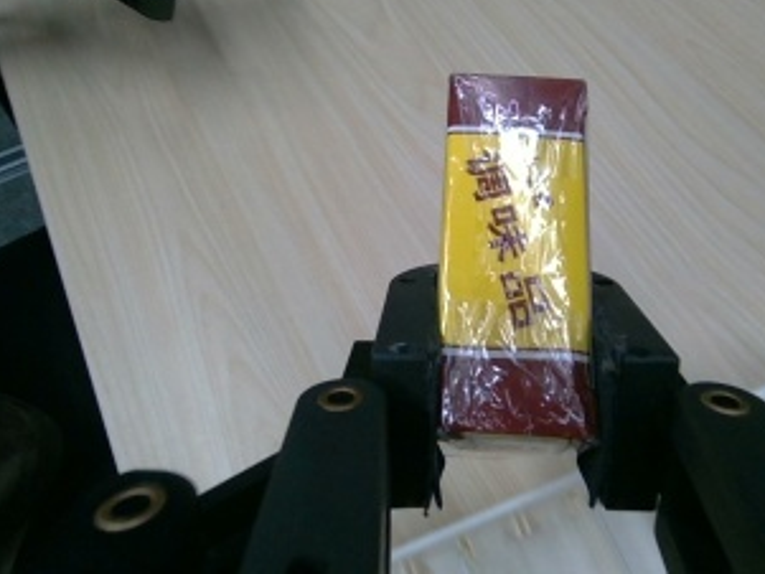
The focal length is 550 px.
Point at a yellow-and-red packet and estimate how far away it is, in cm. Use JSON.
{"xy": [514, 288], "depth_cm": 8.7}
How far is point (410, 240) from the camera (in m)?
0.315
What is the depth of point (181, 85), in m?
0.378
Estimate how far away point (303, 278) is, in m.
0.309
